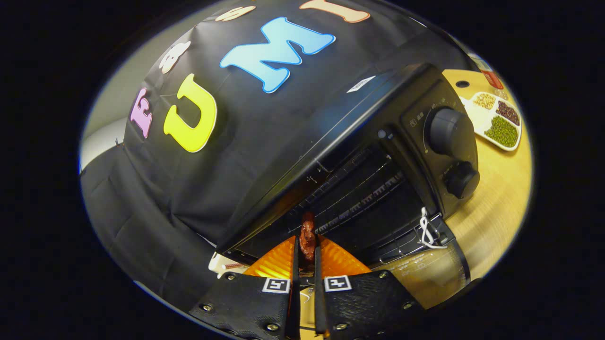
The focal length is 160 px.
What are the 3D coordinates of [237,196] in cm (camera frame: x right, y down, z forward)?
(-28.5, 11.4, 60.5)

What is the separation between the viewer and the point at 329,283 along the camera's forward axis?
60 millimetres

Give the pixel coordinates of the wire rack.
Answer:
[358,202]

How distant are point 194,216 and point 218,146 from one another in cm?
47.0

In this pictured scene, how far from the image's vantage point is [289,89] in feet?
1.239

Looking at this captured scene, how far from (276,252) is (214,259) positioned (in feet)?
1.197

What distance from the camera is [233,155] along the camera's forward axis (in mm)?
502

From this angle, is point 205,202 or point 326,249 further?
point 205,202

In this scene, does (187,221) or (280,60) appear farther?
(187,221)

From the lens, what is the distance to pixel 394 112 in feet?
0.216

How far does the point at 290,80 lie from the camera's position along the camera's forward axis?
0.364 m

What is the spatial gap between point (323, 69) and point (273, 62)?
0.157 m

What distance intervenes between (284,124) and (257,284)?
1.455 feet

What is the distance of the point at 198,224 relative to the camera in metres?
0.632

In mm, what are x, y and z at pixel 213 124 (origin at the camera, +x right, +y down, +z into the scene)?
(-317, -193, 441)

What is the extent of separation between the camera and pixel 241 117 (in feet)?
1.419

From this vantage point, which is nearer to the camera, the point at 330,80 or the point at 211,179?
the point at 330,80

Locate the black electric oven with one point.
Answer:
(358, 142)

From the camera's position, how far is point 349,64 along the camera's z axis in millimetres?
315
